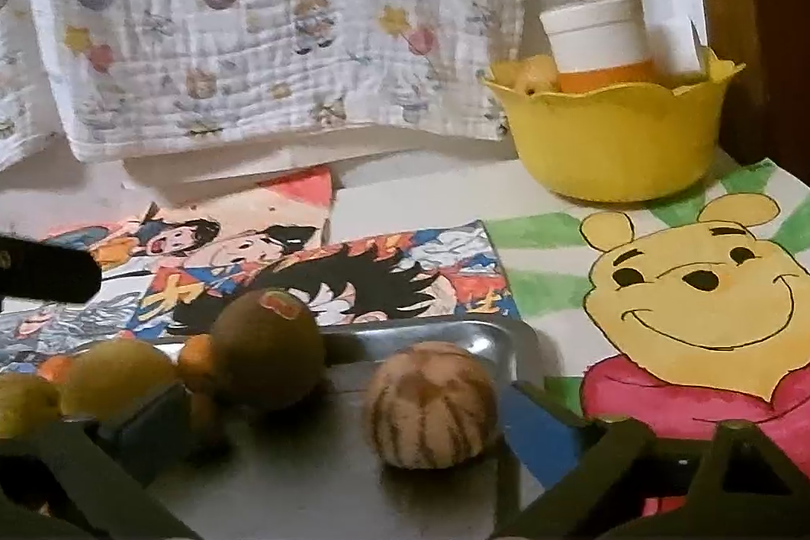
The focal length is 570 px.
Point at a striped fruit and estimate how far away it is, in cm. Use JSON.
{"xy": [430, 406], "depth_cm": 19.3}
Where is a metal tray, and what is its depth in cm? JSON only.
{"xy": [486, 336], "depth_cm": 27.7}
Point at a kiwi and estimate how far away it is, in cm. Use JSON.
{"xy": [270, 353], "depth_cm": 25.3}
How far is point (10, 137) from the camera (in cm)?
55.1
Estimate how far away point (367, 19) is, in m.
0.491
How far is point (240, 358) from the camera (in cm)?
25.3
